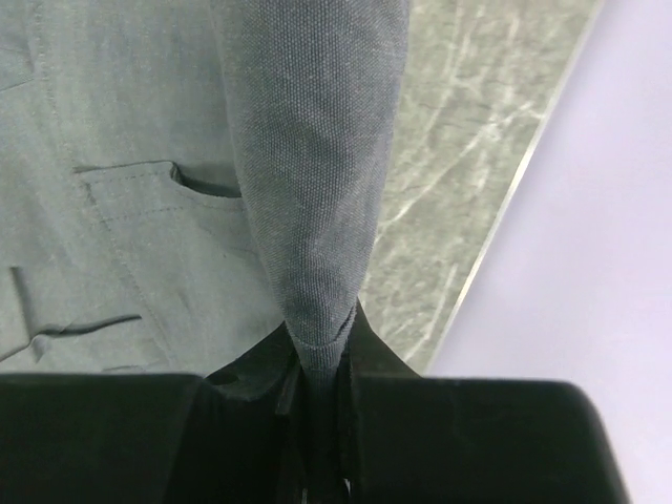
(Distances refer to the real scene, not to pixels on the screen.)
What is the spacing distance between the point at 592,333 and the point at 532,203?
6.36 inches

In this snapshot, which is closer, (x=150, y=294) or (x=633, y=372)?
(x=150, y=294)

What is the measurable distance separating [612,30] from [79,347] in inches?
22.45

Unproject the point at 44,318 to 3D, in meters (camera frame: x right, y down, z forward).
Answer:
(-0.158, 0.036, 0.215)

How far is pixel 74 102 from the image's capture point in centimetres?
18.6

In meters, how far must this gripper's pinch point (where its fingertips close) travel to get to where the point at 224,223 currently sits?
0.109

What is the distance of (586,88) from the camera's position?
1.500 feet

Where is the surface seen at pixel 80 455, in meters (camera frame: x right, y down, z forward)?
(-0.019, 0.015, 0.030)

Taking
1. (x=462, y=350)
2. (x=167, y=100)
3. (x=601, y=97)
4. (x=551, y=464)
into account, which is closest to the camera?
(x=551, y=464)

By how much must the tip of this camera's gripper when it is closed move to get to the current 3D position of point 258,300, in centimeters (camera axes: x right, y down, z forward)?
(-4.7, 1.3, 10.5)

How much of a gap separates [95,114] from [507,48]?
12.60 inches

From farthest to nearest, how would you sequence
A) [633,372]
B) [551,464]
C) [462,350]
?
[462,350] → [633,372] → [551,464]

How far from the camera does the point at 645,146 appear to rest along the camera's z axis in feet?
1.369

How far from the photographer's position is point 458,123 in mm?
354

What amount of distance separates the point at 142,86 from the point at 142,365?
0.536ft

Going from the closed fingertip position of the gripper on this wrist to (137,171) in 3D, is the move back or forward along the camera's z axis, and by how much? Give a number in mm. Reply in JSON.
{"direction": "forward", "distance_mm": 60}

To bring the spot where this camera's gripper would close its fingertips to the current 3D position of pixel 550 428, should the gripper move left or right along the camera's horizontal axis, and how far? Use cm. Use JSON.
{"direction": "right", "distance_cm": 2.1}

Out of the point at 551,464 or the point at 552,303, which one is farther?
the point at 552,303

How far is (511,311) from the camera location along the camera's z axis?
51.2 cm

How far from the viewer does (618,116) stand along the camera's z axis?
0.436 meters

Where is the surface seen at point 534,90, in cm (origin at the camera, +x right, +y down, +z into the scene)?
(18.6, -15.6, 40.0)

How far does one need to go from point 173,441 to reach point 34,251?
0.221 m

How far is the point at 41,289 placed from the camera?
20.9 centimetres

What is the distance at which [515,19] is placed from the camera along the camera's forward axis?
339 mm

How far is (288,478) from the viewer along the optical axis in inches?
2.76

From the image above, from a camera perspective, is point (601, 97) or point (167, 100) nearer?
point (167, 100)

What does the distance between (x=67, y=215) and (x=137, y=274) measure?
0.150 feet
